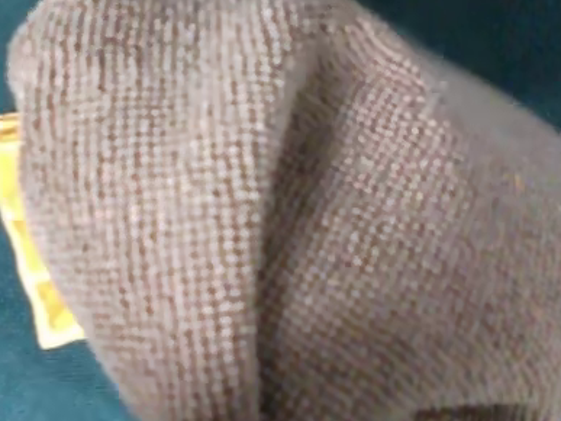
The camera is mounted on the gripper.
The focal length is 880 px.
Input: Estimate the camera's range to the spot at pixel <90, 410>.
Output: Around 14.0 inches.
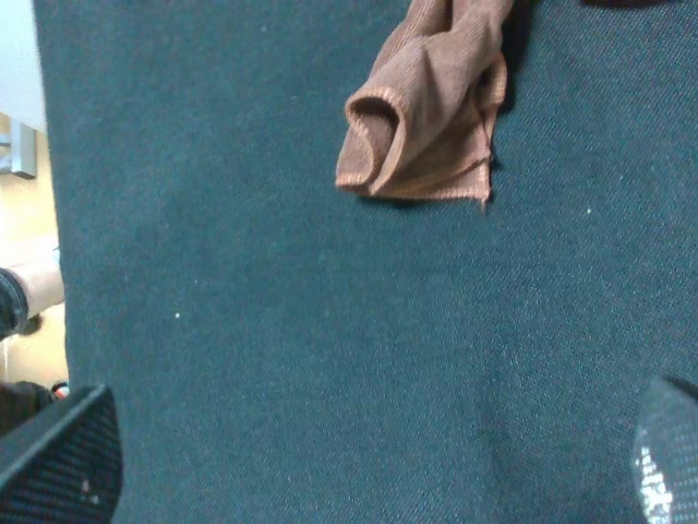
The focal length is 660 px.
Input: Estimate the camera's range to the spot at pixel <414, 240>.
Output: Around 14.0 inches.
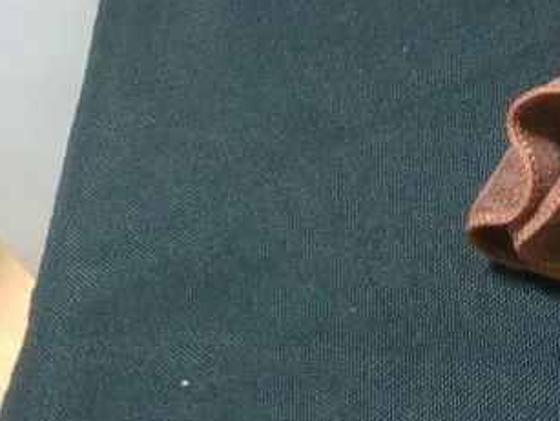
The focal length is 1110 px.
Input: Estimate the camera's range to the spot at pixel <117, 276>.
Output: Around 18.0 inches.
